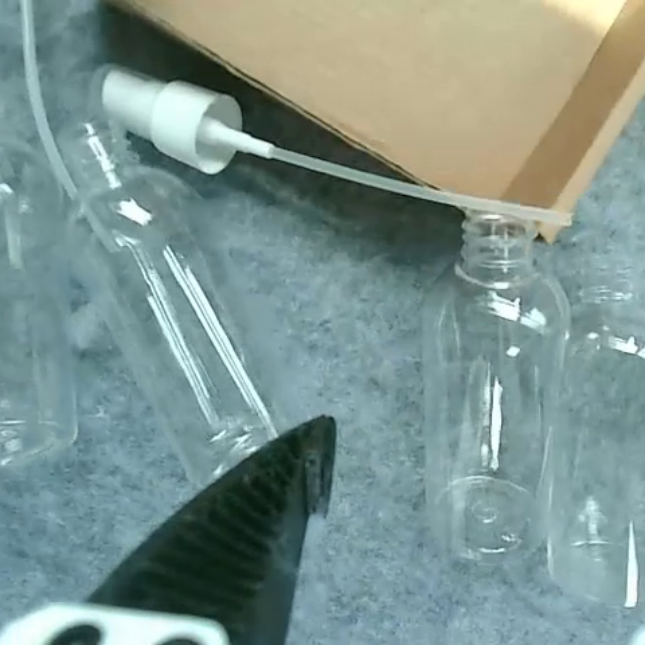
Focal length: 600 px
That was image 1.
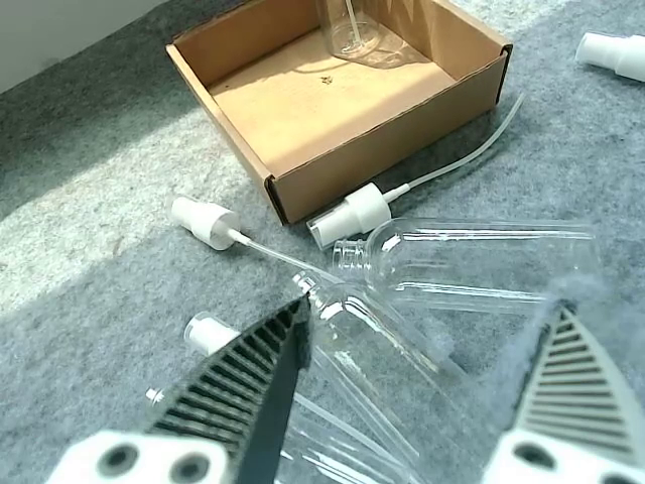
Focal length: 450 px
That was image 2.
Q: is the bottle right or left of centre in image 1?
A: Right.
